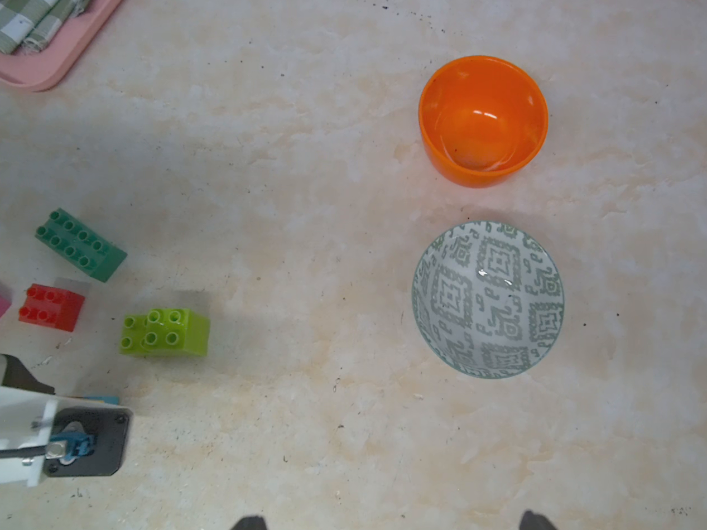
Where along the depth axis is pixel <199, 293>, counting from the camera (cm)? Approx. 35.3 cm
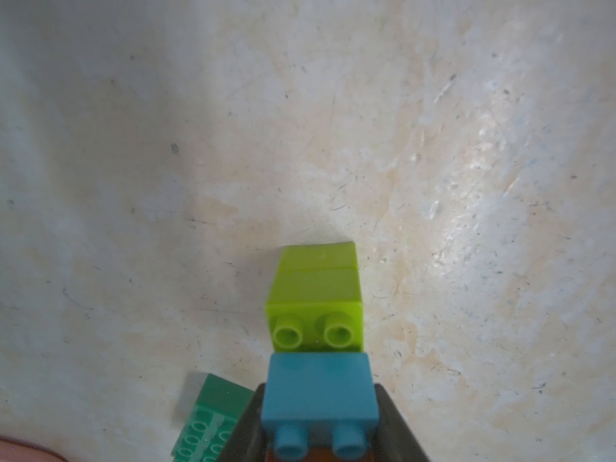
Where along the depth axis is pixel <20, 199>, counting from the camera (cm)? Approx. 10.7 cm
